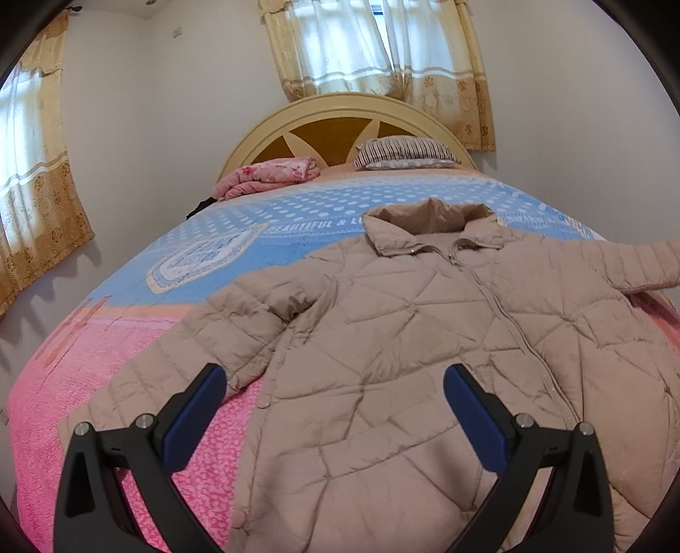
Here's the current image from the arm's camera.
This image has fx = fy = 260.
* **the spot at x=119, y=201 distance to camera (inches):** 47.9
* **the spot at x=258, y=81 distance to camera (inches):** 52.7
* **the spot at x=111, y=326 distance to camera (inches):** 14.4
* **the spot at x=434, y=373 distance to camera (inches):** 7.3
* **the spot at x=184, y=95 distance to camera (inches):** 53.5
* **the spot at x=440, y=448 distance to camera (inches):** 5.2
